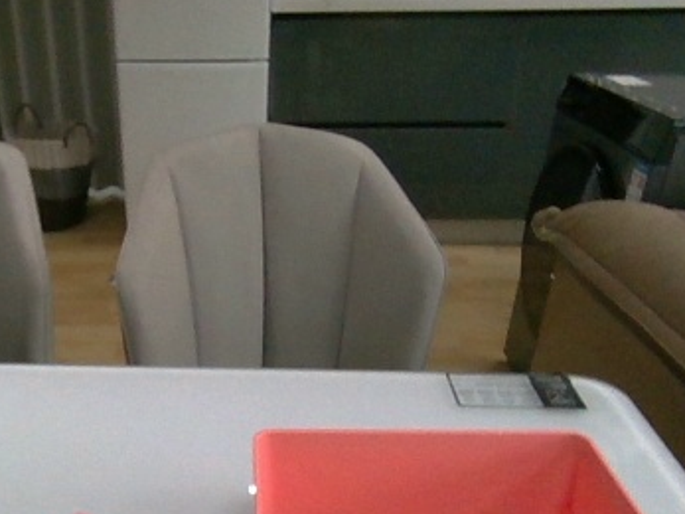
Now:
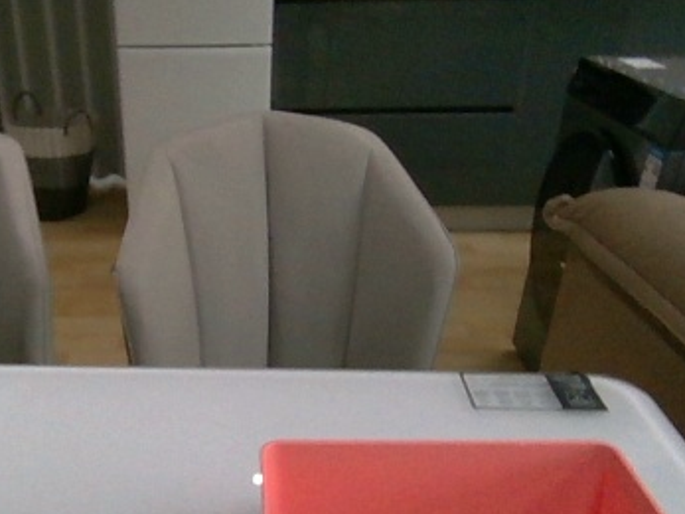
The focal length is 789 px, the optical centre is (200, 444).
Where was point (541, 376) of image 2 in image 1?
[524, 377]
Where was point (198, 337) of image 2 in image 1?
[195, 339]
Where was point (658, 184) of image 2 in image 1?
[642, 198]
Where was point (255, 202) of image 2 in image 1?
[251, 210]
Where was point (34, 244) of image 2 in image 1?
[36, 250]
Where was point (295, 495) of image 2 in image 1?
[286, 482]
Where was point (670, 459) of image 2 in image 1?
[645, 455]
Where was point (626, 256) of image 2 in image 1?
[611, 265]
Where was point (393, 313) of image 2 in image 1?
[384, 318]
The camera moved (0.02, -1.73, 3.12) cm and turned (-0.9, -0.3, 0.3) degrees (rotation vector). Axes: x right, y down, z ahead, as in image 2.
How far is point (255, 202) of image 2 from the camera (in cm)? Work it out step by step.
Match in image 1: (251, 210)
Lens distortion: small
Corrected for the turn = (251, 210) rotated by (0.9, 0.3, -0.3) degrees = (254, 196)
Disparity in y = 196 − 202 = -6 px, too small to triangulate
Estimated depth ≈ 107.6 cm
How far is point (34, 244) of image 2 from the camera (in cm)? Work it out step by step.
Match in image 1: (36, 250)
Lens distortion: small
Corrected for the turn = (36, 250) rotated by (0.9, 0.3, -0.3) degrees = (39, 238)
Disparity in y = 238 − 244 = -6 px, too small to triangulate
Estimated depth ≈ 107.3 cm
